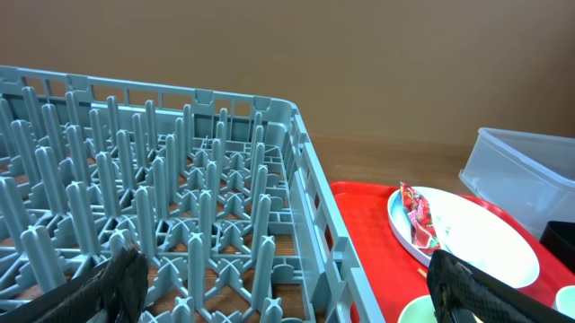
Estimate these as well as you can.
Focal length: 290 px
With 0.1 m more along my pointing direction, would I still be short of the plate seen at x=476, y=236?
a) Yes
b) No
a) Yes
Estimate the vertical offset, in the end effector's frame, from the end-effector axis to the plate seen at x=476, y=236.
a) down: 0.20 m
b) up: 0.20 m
a) down: 0.20 m
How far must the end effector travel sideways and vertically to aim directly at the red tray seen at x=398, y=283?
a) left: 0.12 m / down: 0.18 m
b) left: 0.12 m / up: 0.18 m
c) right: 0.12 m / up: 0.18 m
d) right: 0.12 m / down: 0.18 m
d) right: 0.12 m / down: 0.18 m
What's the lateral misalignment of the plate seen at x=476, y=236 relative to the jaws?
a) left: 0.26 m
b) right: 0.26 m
b) right: 0.26 m
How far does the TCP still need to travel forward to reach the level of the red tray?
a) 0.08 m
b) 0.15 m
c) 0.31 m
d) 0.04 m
b) 0.15 m
